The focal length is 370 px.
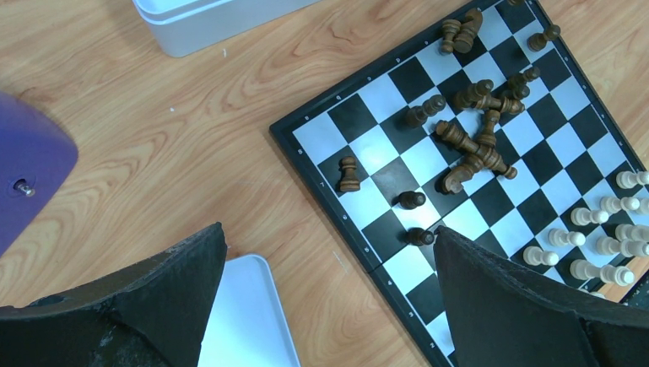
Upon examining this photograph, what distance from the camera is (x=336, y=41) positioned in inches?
12.73

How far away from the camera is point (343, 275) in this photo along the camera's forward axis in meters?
0.305

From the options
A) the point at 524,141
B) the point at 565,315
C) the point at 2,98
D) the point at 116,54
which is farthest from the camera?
the point at 524,141

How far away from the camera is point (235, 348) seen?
28.4 centimetres

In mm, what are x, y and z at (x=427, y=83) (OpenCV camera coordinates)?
(89, -87, 315)

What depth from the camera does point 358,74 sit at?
1.006 ft

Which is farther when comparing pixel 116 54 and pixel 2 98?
pixel 116 54

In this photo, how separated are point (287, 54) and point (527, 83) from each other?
22.0cm

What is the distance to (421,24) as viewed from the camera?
0.338 meters

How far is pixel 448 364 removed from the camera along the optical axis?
29.5cm

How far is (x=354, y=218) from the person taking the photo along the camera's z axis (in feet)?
0.966

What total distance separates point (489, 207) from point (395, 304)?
0.383ft

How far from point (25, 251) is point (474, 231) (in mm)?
352

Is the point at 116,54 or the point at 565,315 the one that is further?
the point at 116,54

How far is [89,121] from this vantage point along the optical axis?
0.939 ft

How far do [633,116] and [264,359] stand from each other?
1.403 ft

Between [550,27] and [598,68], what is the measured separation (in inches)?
3.75

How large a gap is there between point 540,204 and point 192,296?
1.029 ft

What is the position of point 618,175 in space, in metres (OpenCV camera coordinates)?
(0.278, -0.008, 0.335)

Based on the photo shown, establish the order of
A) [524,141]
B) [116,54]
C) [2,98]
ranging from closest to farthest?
[2,98]
[116,54]
[524,141]

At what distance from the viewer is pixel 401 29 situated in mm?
334

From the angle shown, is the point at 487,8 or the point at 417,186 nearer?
the point at 417,186

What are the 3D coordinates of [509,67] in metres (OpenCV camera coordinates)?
(0.169, -0.105, 0.329)
